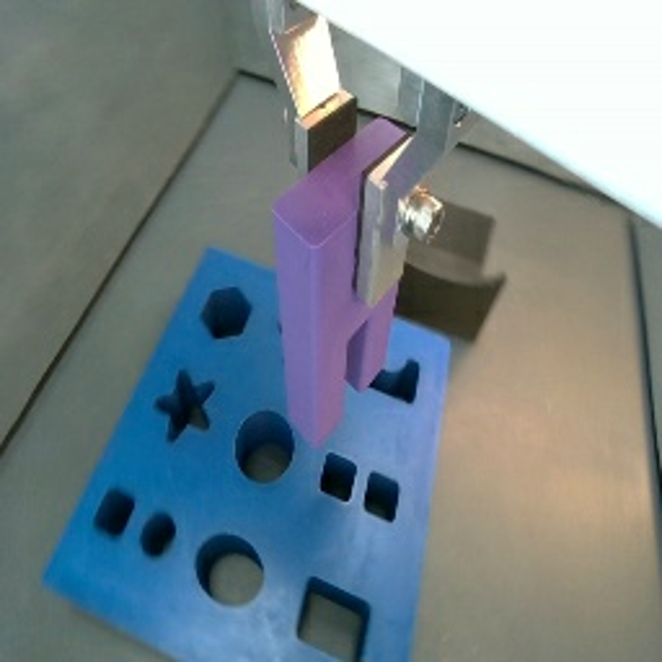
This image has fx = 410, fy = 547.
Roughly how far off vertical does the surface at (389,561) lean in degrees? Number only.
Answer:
90
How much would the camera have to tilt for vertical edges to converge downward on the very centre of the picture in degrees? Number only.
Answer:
34
